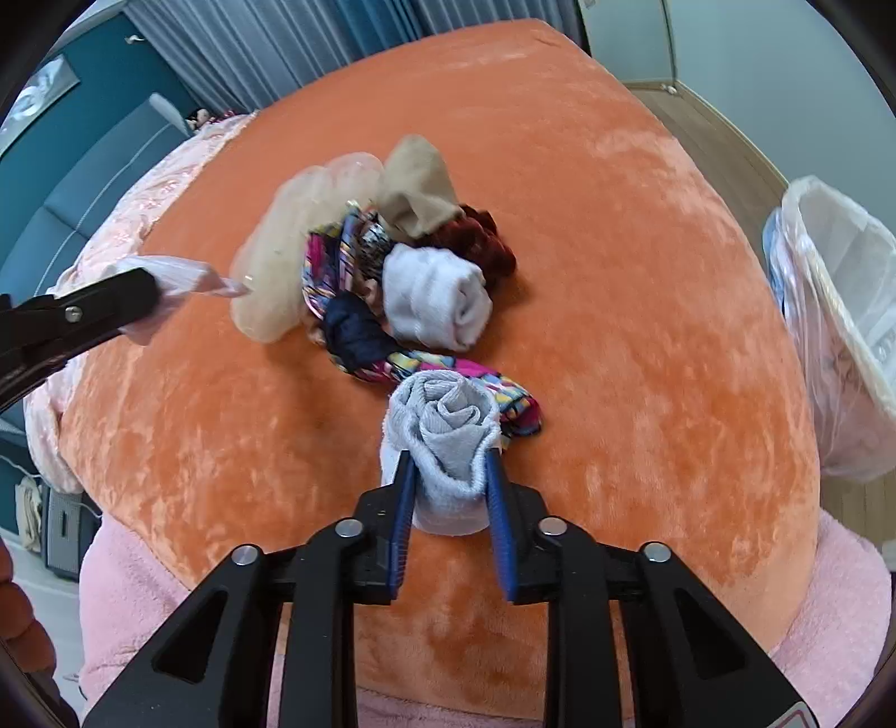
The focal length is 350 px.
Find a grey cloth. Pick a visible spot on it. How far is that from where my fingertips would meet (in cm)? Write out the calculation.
Where the fingertips would meet: at (452, 472), depth ≈ 12.9 cm
Grey cloth: at (440, 415), depth ≈ 12.1 cm
Ahead = object depth - fingertip depth = 12.1 - 12.9 = -0.8 cm
Right of the fingertips ≈ -0.4 cm
Down from the fingertips ≈ -2.3 cm
Straight-line distance = sqrt(ahead^2 + right^2 + down^2) = sqrt((-0.8)^2 + (-0.4)^2 + (-2.3)^2) = 2.5 cm
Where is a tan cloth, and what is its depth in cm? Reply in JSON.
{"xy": [415, 200], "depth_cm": 16.8}
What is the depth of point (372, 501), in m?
0.091
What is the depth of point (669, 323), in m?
0.163
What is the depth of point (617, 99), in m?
0.295
